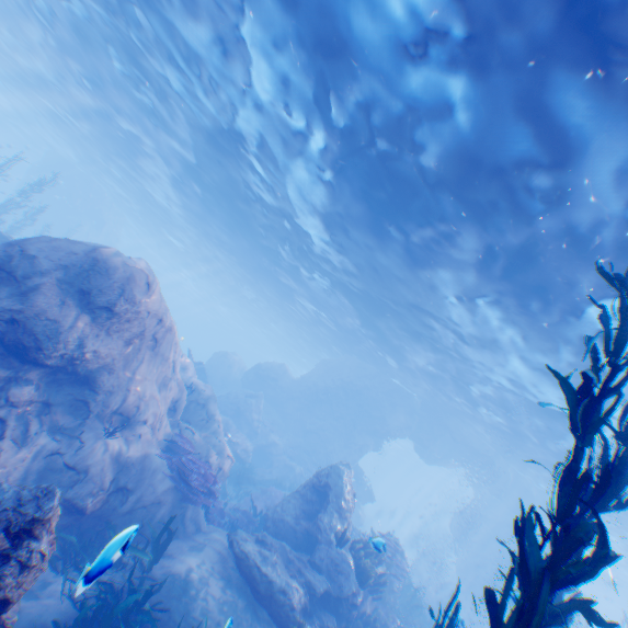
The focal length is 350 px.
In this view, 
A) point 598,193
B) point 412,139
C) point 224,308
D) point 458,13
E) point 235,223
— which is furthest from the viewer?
point 224,308

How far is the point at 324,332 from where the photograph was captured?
32019 mm

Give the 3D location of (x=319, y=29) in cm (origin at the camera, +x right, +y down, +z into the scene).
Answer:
(15, -740, 896)

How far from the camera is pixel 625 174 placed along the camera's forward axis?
7.21m

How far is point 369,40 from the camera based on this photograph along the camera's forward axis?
329 inches

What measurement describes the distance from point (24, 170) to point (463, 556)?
106664 millimetres

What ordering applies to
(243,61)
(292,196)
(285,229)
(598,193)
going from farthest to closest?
(285,229), (292,196), (243,61), (598,193)

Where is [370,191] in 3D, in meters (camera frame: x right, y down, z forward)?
(2.11, -4.51, 12.71)

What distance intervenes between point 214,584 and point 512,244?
1211 centimetres

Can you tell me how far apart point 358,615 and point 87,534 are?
855 centimetres

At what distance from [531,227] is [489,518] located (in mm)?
28670

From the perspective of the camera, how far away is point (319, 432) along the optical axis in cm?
2986

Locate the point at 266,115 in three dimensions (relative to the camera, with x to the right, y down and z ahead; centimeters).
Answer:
(-174, -741, 1301)

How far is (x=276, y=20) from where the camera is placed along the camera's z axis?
9.55 m

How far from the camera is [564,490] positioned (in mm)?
3375

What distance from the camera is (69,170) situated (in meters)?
41.9

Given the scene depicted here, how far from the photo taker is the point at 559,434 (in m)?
18.9

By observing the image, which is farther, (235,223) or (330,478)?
(235,223)

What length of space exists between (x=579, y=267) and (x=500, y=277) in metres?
2.54

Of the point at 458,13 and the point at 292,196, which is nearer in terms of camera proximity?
the point at 458,13

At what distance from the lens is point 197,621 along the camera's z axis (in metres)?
7.31

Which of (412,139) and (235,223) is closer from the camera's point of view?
(412,139)

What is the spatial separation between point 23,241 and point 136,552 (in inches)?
294
